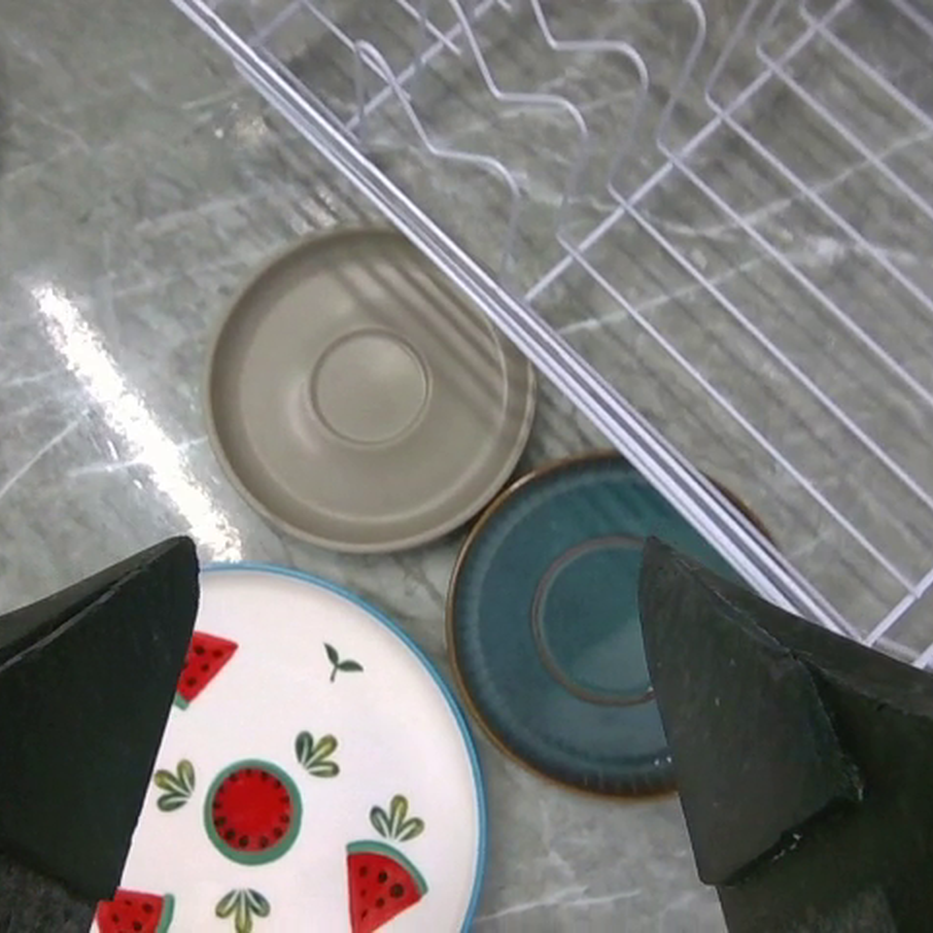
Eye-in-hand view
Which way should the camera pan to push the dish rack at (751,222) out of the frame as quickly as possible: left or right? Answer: left
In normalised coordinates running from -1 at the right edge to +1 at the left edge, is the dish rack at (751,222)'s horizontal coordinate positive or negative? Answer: negative
